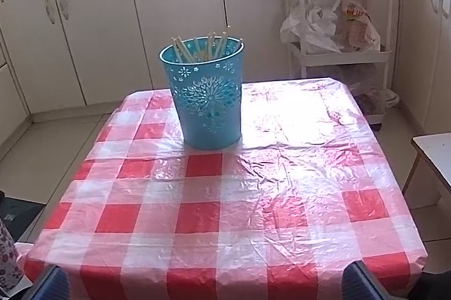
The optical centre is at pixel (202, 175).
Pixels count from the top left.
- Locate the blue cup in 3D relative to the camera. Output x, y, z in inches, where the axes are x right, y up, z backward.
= (0.1, 4.5, -19.2)
